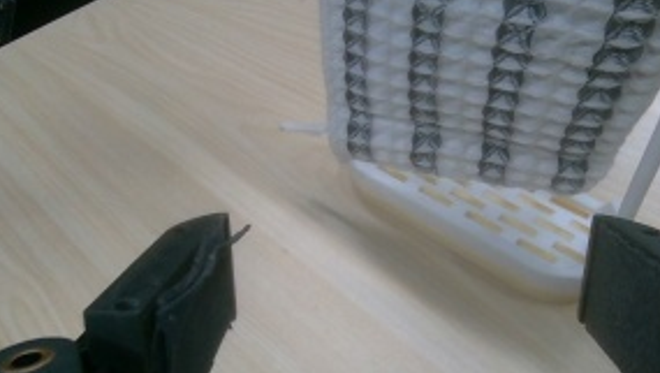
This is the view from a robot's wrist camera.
Can you tell me whether the spot at (237, 295) or the spot at (290, 45) is closer to the camera? spot at (237, 295)
Can you tell me whether the spot at (42, 283) or the spot at (290, 31) is closer to the camera? spot at (42, 283)
Can you tell me whether the spot at (251, 66) or the spot at (269, 256) is closer to the camera? spot at (269, 256)
What depth does the camera see the spot at (56, 114) at (meters)? Leave out the unit. 0.410
What distance is there between the spot at (290, 45) and the spot at (251, 66) (meters)? Leave out the unit. 0.040
Distance, the spot at (269, 256) to the spot at (290, 31) (meters)? Leave out the unit. 0.235
What distance is there between the spot at (42, 283) and the spot at (237, 295) (meters)? Leave out the unit. 0.119
